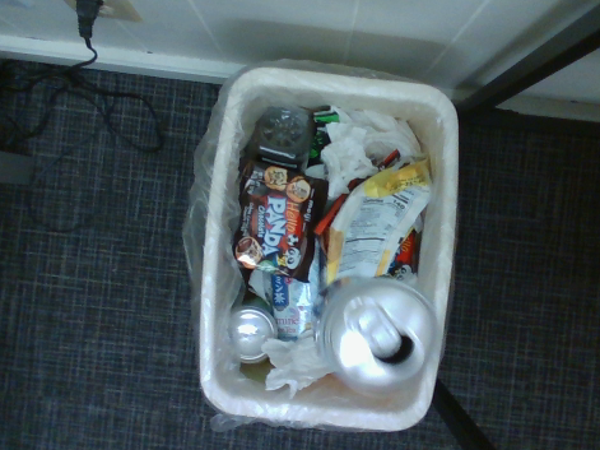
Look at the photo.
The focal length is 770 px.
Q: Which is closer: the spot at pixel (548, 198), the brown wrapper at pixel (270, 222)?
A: brown wrapper at pixel (270, 222)
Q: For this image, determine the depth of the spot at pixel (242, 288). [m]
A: 0.95
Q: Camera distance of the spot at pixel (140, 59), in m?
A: 1.18
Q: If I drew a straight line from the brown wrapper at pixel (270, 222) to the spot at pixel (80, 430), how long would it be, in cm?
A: 58
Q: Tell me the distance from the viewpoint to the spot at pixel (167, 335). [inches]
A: 50
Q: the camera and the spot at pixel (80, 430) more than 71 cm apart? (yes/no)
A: yes
